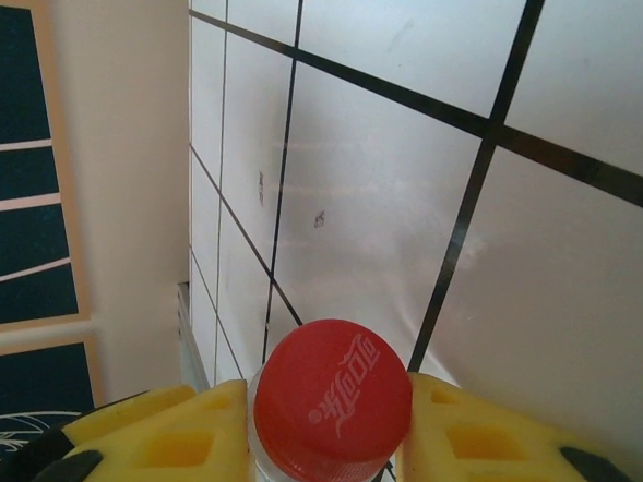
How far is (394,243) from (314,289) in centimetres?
5.6

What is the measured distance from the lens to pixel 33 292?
1.472 ft

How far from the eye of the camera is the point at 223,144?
265mm

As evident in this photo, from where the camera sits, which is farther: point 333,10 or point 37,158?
point 37,158

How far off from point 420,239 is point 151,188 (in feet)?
1.29

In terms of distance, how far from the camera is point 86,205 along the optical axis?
0.43 m

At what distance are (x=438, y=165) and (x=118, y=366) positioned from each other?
0.56 meters

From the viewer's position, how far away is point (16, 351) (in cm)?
47.5

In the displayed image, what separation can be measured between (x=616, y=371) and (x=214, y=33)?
0.27 m

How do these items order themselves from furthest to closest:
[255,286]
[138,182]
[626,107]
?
[138,182] > [255,286] > [626,107]

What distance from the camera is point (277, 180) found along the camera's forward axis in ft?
0.62

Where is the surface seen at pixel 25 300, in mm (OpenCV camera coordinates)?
(-314, 63, 449)

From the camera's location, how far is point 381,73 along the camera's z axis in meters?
0.11

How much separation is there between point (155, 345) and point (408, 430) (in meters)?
0.55

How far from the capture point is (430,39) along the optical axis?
9.6 centimetres

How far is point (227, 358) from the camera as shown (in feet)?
1.03

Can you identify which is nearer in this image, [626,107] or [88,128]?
[626,107]

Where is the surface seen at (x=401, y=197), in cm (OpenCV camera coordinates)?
(2.0, -1.1, 11.1)

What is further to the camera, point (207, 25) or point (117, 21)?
point (117, 21)

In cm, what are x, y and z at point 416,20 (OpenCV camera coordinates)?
(2.2, -5.1, 10.0)

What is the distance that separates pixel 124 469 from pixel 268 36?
172 mm

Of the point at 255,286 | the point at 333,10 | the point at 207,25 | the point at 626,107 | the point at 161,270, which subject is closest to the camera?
the point at 626,107

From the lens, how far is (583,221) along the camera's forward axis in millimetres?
69
